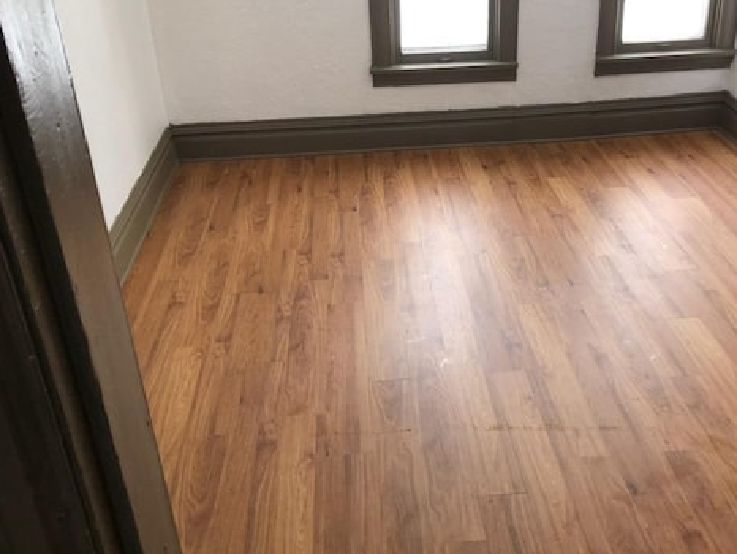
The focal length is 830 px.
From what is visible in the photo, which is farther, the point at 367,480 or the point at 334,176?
the point at 334,176

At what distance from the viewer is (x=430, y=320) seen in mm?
2765

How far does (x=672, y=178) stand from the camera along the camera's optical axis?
12.1ft

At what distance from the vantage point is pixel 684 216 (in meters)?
3.36

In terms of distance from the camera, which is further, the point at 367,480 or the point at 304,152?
the point at 304,152

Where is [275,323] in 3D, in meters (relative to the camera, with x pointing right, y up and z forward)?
(-0.31, -0.15, 2.80)

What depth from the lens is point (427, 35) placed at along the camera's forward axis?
13.0ft

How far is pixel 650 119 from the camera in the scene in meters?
4.14

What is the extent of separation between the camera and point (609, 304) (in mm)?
2797

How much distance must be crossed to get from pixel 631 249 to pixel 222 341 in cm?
157

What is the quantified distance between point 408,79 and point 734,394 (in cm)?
224

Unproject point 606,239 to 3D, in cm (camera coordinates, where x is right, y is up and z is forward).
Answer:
(94, 15, 321)

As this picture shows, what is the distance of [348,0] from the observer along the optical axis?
3766 millimetres

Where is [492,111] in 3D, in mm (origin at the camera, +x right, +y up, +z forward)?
(620, 826, 4075)

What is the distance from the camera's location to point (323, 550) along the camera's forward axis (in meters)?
1.95

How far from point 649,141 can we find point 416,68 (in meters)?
1.24

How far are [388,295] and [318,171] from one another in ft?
3.97

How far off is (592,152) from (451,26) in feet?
3.04

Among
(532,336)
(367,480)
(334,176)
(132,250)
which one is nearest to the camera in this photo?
(367,480)

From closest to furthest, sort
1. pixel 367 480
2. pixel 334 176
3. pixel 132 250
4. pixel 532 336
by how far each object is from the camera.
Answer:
pixel 367 480 < pixel 532 336 < pixel 132 250 < pixel 334 176

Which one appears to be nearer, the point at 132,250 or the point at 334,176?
the point at 132,250

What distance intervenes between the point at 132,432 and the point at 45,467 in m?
0.11

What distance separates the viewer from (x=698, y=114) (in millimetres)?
4156
